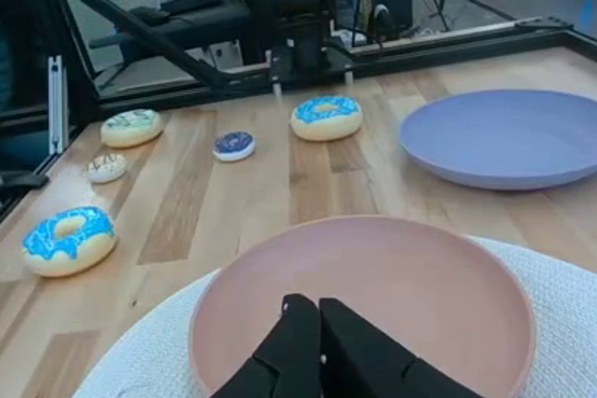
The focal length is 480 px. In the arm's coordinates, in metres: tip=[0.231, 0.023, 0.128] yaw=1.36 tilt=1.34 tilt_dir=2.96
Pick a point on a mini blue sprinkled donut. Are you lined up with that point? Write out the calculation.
Mini blue sprinkled donut: pixel (71, 239)
Spot straight below the gripper: below the image
Error right in the image ≈ -0.194 m
Error up in the image ≈ 0.256 m
Image right, in the arm's axes = (cos(yaw), sin(yaw)) = (cos(1.36), sin(1.36)) = (0.209, 0.978)
Image up, in the arm's axes = (-sin(yaw), cos(yaw)) = (-0.978, 0.209)
Move = error right × image right + error up × image up = -0.194 × (0.209, 0.978) + 0.256 × (-0.978, 0.209) = (-0.291, -0.136) m
New position = tip + move = (0.231, 0.023) + (-0.291, -0.136) = (-0.060, -0.113) m
Length of the move = √((-0.291)² + (-0.136)²) = 0.321 m
Lined up (within 0.02 m)? 0.321 ≥ 0.02, so no
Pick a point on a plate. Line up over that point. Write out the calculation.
Plate: pixel (494, 139)
Spot straight below the gripper: below the image
Error right in the image ≈ 0.204 m
Error up in the image ≈ 0.368 m
Image right, in the arm's axes = (cos(yaw), sin(yaw)) = (cos(1.36), sin(1.36)) = (0.209, 0.978)
Image up, in the arm's axes = (-sin(yaw), cos(yaw)) = (-0.978, 0.209)
Move = error right × image right + error up × image up = 0.204 × (0.209, 0.978) + 0.368 × (-0.978, 0.209) = (-0.317, 0.276) m
New position = tip + move = (0.231, 0.023) + (-0.317, 0.276) = (-0.086, 0.299) m
Length of the move = √((-0.317)² + 0.276²) = 0.420 m
Lined up already (within 0.02 m)? 0.420 ≥ 0.02, so no
